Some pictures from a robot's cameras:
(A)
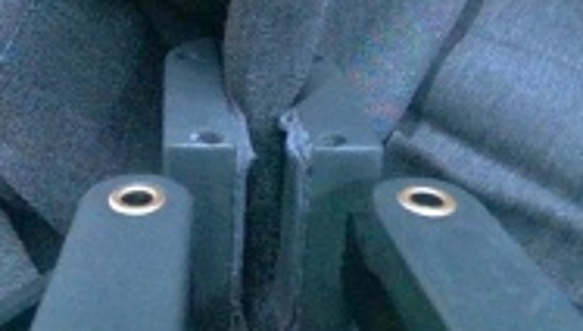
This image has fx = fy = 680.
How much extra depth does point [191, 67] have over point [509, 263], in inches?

1.3 in

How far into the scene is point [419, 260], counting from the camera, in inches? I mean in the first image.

2.6 in

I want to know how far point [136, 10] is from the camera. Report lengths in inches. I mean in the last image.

4.5 in

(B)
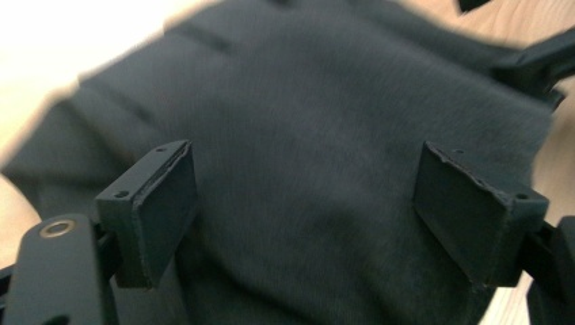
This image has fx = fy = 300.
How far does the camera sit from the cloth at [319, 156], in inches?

5.5 in

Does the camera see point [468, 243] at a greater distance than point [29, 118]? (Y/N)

N

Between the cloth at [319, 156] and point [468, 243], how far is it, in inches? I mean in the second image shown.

2.8 in

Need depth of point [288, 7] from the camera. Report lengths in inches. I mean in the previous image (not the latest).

3.6 in

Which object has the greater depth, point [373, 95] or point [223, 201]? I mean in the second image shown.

point [373, 95]

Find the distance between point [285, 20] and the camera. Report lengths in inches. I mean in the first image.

3.7 in

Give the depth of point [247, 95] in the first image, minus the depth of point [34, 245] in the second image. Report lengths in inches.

1.3 in

